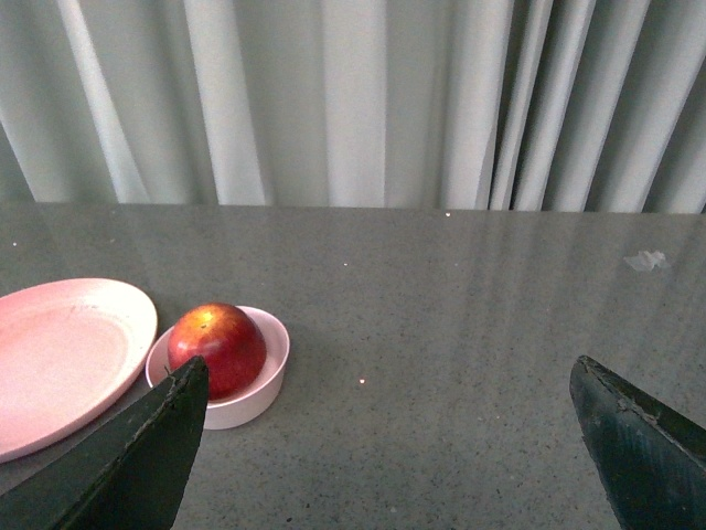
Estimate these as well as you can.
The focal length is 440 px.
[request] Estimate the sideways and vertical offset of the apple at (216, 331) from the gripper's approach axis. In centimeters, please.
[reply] The in-plane displacement from the gripper axis to the apple at (216, 331) amounts to 11.5 centimeters left and 14.4 centimeters down.
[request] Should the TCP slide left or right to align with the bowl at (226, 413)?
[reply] Pretty sure it's left.
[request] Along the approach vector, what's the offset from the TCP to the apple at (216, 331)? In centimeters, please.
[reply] Estimated 19.7 centimeters.
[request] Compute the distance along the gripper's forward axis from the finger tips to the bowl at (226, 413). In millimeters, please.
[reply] The bowl at (226, 413): 165 millimeters.
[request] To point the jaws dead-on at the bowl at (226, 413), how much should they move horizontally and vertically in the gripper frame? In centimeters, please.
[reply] Aligning the claw with the bowl at (226, 413) in the end effector's frame takes 10.8 centimeters left and 20.0 centimeters down.
